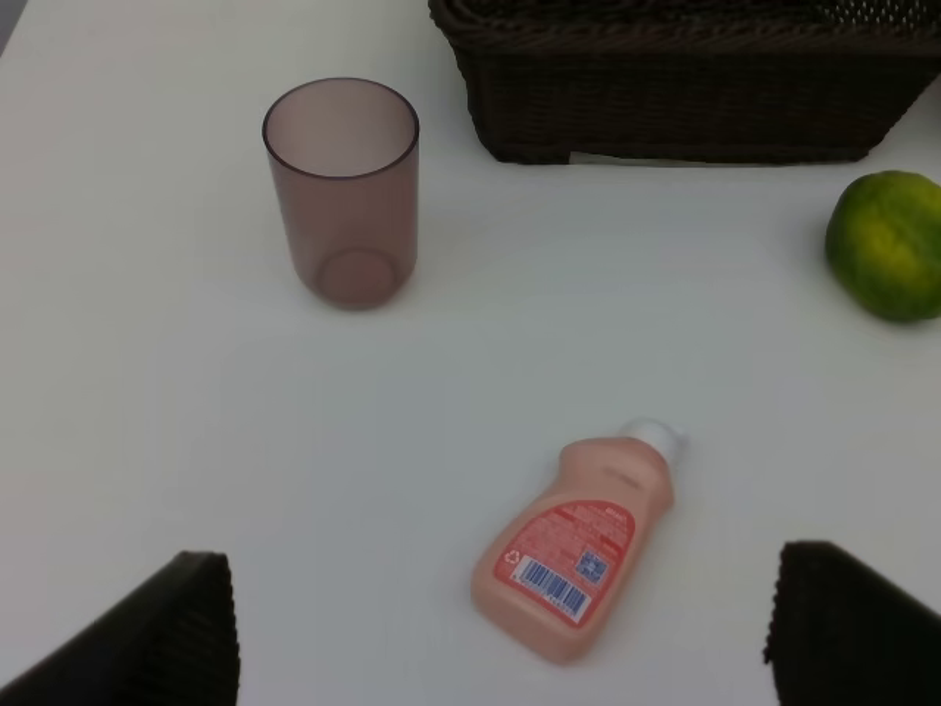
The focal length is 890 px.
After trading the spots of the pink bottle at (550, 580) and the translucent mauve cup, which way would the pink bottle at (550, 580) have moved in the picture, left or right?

Left.

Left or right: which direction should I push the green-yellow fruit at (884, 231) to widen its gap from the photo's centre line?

Right.

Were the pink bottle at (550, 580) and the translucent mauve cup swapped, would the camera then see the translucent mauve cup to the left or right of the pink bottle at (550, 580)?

Right.

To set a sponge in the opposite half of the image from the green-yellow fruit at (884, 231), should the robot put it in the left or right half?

Left.

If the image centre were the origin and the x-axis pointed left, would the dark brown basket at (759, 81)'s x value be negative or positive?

Negative.

